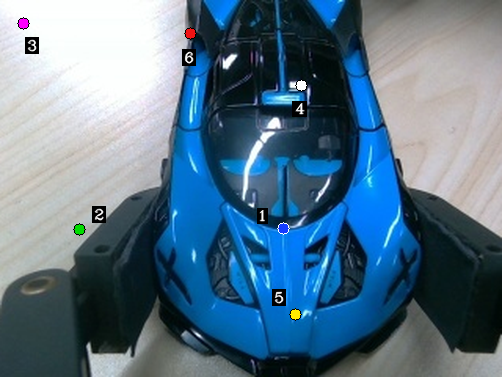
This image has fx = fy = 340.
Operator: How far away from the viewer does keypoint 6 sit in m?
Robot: Roughly 0.106 meters from the viewpoint.
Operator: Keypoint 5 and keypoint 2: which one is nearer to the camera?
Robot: Keypoint 5 is the nearer one.
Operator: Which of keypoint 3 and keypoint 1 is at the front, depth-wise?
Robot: Should be keypoint 1.
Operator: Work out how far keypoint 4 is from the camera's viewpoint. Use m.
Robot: It's about 0.082 meters away.
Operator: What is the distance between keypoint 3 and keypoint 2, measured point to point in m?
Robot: It's about 0.121 meters.
